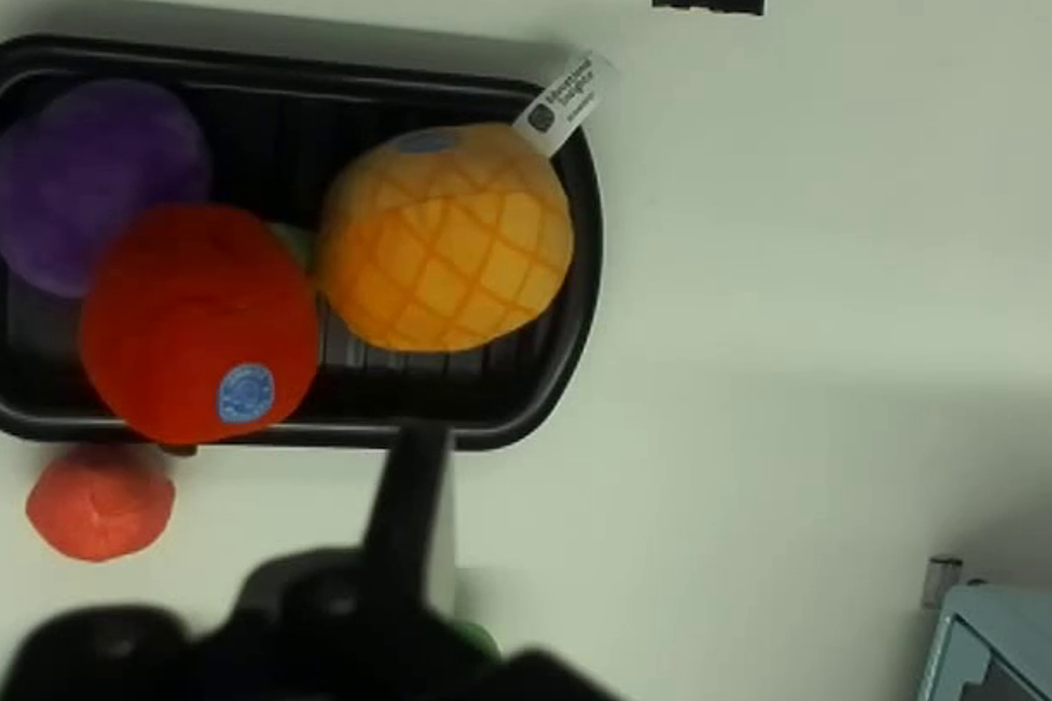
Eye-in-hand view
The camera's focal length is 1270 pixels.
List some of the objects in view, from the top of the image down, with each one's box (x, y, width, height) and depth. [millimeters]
1. orange plush toy: [316, 124, 258, 228]; 450 mm
2. orange plush toy: [78, 205, 242, 240]; 403 mm
3. red plush toy: [26, 445, 148, 116]; 476 mm

